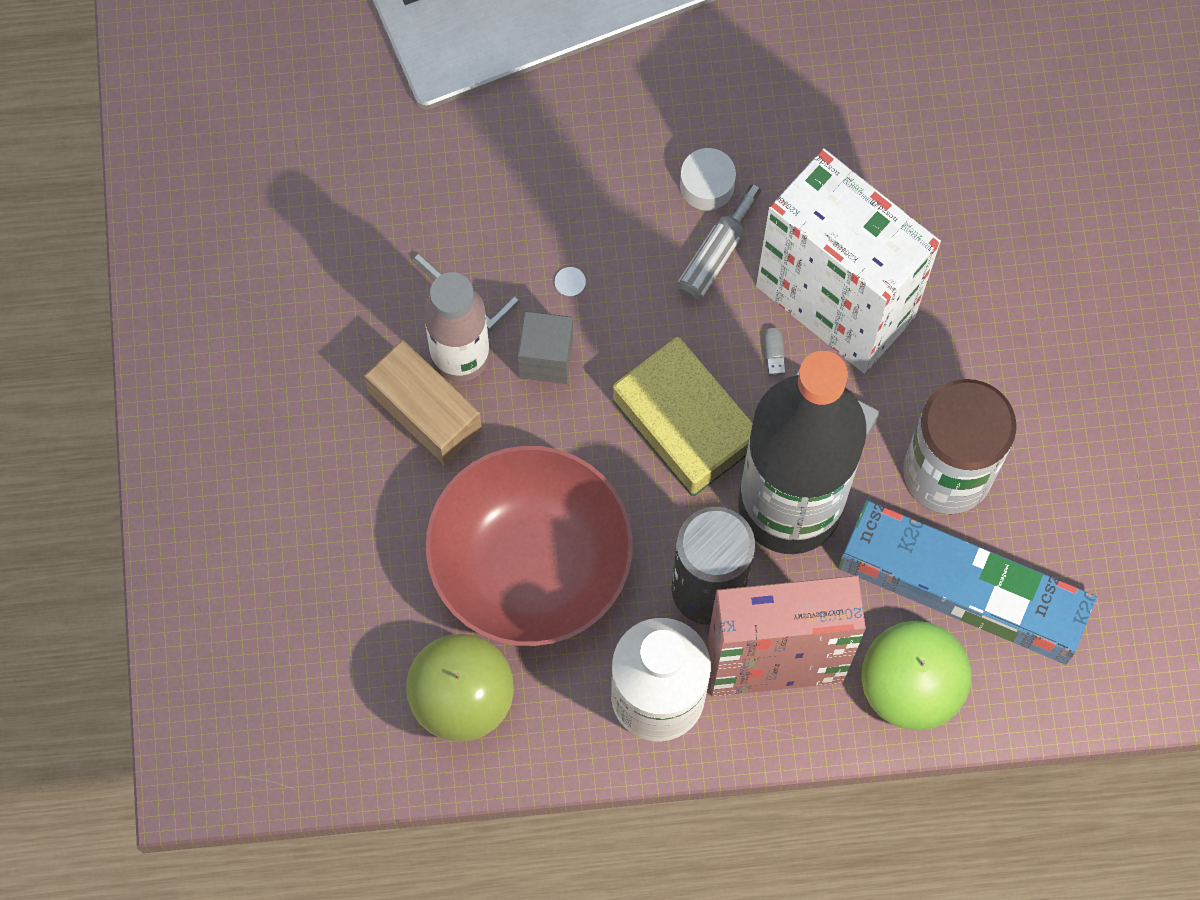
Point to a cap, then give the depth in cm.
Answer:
(707, 179), 207.0 cm

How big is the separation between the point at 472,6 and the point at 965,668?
0.636 metres

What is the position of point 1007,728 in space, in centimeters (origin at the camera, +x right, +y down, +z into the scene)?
(29.0, 19.9, 197.4)

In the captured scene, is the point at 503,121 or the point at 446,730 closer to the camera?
the point at 446,730

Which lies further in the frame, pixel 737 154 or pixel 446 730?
pixel 737 154

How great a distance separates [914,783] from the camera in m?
2.579

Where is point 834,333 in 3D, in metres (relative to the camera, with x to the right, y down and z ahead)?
(0.172, -0.085, 2.027)

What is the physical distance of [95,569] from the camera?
2.636 m

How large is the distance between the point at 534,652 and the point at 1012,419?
37.9cm

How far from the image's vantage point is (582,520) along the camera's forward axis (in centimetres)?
200.7

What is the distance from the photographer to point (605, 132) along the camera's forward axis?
2.107m

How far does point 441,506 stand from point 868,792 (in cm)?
75.5

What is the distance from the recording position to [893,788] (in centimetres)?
257.8

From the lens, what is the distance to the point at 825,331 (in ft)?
6.686

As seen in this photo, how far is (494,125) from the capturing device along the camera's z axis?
210.8 cm

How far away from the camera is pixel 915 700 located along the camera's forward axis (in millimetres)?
1914

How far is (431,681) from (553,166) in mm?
425

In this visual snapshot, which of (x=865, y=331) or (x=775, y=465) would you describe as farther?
(x=865, y=331)
